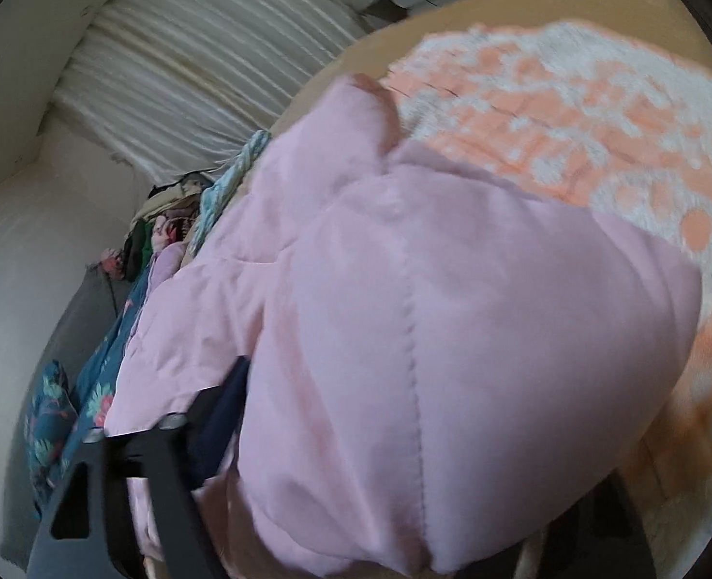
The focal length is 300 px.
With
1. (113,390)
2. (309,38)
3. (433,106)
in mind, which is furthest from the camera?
(309,38)

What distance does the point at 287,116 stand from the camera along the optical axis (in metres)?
1.010

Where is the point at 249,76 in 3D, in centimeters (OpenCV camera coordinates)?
(-84.3, -173.3, 183.9)

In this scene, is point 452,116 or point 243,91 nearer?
point 452,116

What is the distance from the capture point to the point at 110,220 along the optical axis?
83.99 inches

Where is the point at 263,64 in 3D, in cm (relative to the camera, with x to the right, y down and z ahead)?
(-71.9, -182.1, 180.2)

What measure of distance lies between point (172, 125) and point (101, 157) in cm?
87.9

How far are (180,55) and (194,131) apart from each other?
730 mm

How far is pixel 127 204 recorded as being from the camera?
218.9cm

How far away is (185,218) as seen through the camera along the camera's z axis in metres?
1.882

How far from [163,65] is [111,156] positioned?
1005mm

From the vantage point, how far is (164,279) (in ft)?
3.627

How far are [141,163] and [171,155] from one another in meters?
0.293

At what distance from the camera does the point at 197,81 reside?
1.698 meters

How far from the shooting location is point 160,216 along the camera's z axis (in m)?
1.774

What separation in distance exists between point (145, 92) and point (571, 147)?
2.831m

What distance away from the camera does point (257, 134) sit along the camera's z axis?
3.492 ft

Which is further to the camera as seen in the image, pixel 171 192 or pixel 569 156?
pixel 171 192

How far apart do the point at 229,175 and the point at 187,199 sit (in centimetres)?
127.4

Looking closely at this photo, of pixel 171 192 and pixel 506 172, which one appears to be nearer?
pixel 506 172

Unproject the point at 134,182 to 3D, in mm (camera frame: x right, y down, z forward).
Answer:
(-2074, -1007, 2084)

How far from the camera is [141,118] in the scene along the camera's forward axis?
1713 millimetres

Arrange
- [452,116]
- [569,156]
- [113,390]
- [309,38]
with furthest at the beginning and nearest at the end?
1. [309,38]
2. [113,390]
3. [452,116]
4. [569,156]
